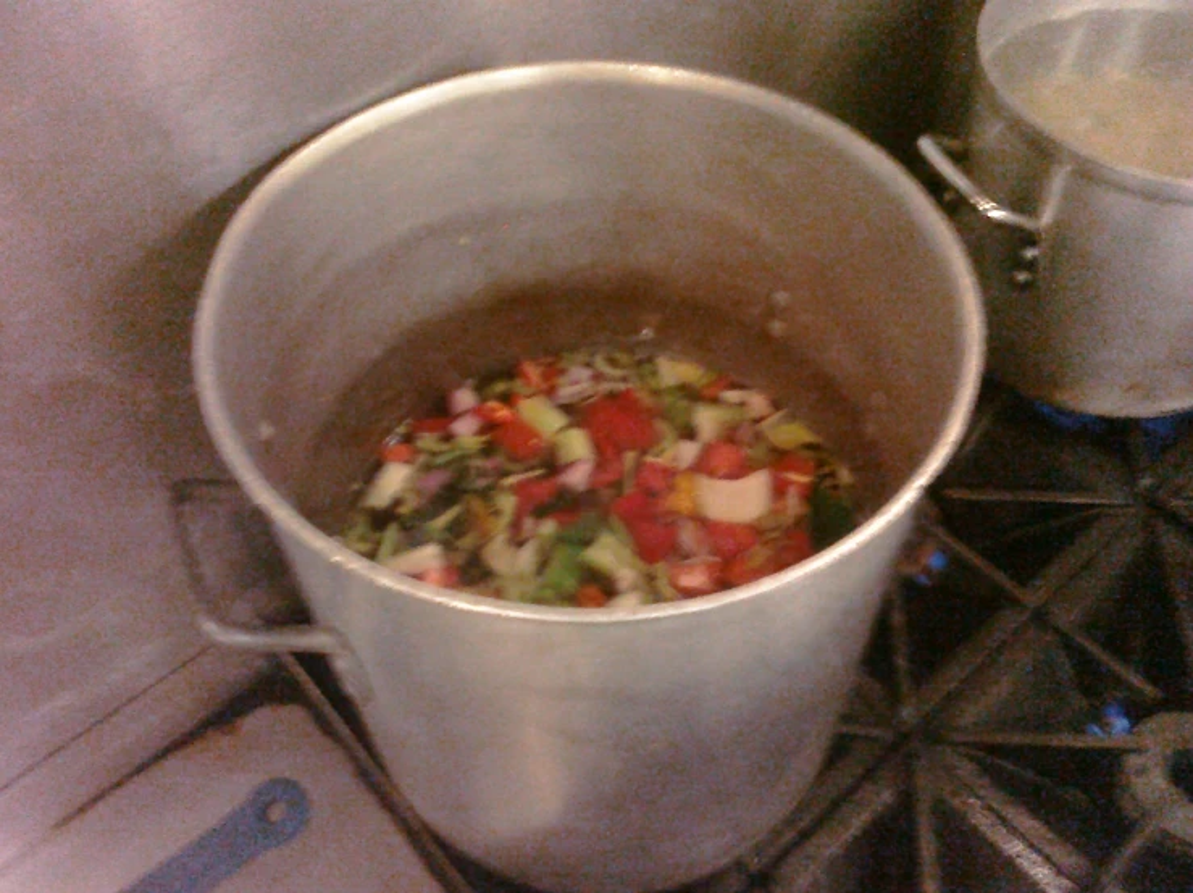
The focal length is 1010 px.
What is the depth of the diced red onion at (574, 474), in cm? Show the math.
Endpoints: (558, 476), (591, 476)
Physical size ≈ 2.6 cm
Size in pixels = 591 − 558 = 33 px
Distance from the camera = focal length × physical size ÷ size in pixels = 1010 × 2.6 ÷ 33 = 79.6 cm
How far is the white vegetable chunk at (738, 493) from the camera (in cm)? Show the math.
Endpoints: (694, 496), (772, 496)
Physical size ≈ 5.8 cm
Size in pixels = 772 − 694 = 78 px
Distance from the camera = focal length × physical size ÷ size in pixels = 1010 × 5.8 ÷ 78 = 75.1 cm
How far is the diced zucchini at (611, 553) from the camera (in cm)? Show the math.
Endpoints: (593, 540), (637, 575)
Physical size ≈ 3.8 cm
Size in pixels = √((637 − 593)² + (575 − 540)²) = 56 px
Distance from the camera = focal length × physical size ÷ size in pixels = 1010 × 3.8 ÷ 56 = 68.5 cm
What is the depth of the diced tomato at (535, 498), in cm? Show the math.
Endpoints: (516, 499), (560, 486)
Physical size ≈ 3.5 cm
Size in pixels = √((560 − 516)² + (499 − 486)²) = 46 px
Distance from the camera = focal length × physical size ÷ size in pixels = 1010 × 3.5 ÷ 46 = 76.8 cm
